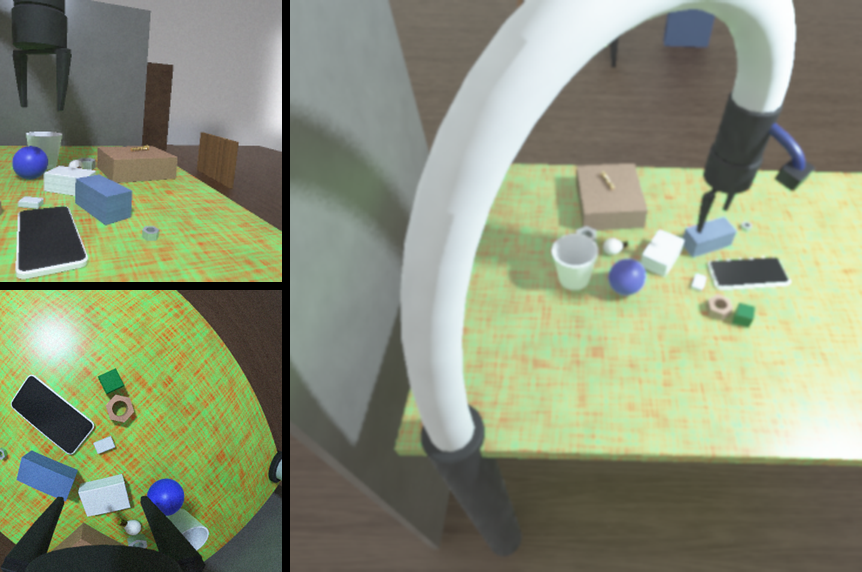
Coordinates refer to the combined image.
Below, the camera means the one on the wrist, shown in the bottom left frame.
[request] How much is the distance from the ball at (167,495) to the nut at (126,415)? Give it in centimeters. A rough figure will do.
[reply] About 14 cm, straight-line.
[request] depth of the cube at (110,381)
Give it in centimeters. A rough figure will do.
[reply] Roughly 24 cm.
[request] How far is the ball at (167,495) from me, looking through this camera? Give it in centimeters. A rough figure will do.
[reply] Estimated at 26 cm.
